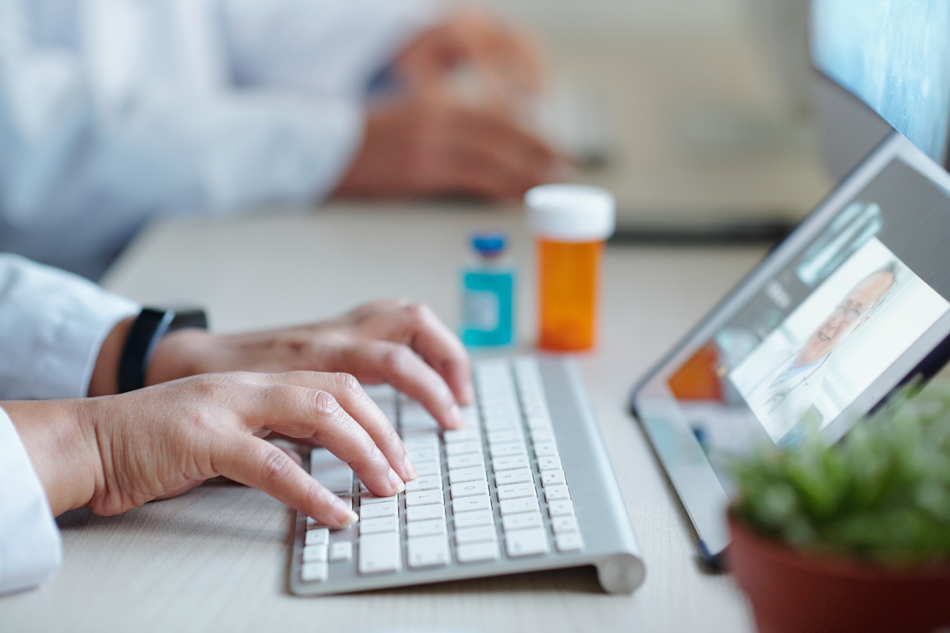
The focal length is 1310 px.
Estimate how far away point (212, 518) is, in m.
0.51
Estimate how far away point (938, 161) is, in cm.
52.6
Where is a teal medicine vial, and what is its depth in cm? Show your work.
Position in the image: (487, 294)
Edges: (486, 345), (489, 233)
Size in the image = sqrt((489 - 486)^2 + (345 - 233)^2) = 112 px
Physical size ≈ 5.9 cm
Depth = focal length * physical size / size in the image = 1310 * 5.9 / 112 = 69.0 cm
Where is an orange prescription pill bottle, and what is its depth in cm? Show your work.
Position in the image: (568, 260)
Edges: (566, 350), (570, 184)
Size in the image = sqrt((570 - 566)^2 + (350 - 184)^2) = 166 px
Physical size ≈ 8.6 cm
Depth = focal length * physical size / size in the image = 1310 * 8.6 / 166 = 67.9 cm
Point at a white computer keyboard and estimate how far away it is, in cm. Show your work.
Position in the image: (451, 494)
Edges: (291, 577), (556, 440)
Size in the image = sqrt((556 - 291)^2 + (577 - 440)^2) = 298 px
Physical size ≈ 11.4 cm
Depth = focal length * physical size / size in the image = 1310 * 11.4 / 298 = 50.1 cm
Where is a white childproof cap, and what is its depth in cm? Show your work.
Position in the image: (571, 212)
Edges: (527, 208), (615, 217)
Size in the image = sqrt((615 - 527)^2 + (217 - 208)^2) = 88 px
Physical size ≈ 4.6 cm
Depth = focal length * physical size / size in the image = 1310 * 4.6 / 88 = 68.5 cm
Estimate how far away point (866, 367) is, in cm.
49.2
